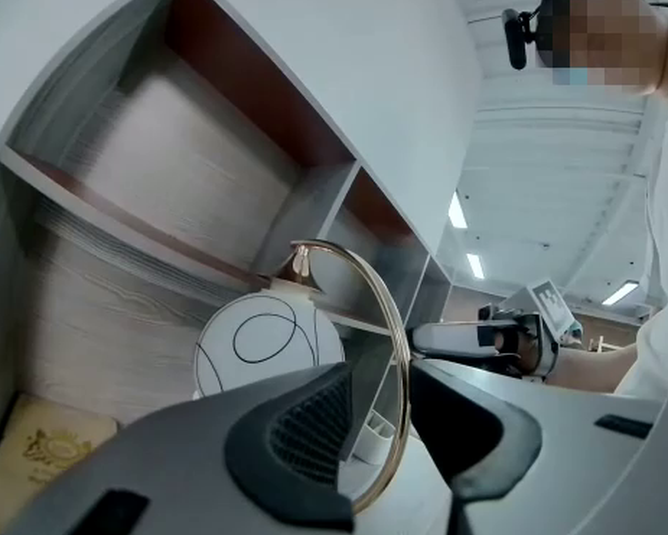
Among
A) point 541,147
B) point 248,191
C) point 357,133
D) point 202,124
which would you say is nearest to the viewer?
point 202,124

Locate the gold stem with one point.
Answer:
(396, 328)

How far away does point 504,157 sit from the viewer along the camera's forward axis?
5.438ft

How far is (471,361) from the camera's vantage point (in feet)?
0.563

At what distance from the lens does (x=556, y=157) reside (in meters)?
1.258

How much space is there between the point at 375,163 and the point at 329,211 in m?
0.343

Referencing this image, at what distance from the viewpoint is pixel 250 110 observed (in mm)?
282

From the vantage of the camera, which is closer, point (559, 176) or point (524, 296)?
point (524, 296)

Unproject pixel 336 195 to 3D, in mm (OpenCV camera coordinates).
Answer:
(2, -97, 285)

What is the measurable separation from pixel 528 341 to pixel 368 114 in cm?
57.7

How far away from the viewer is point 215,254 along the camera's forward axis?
0.326m

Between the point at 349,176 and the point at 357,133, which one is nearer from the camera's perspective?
the point at 349,176

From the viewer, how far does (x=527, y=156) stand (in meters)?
1.464

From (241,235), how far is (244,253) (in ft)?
0.094

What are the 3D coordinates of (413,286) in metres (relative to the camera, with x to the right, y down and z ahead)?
(0.191, 0.047, 0.501)

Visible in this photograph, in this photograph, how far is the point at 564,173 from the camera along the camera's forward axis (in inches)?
51.75

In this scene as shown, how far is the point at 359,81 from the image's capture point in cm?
43.0

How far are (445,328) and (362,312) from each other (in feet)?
1.283
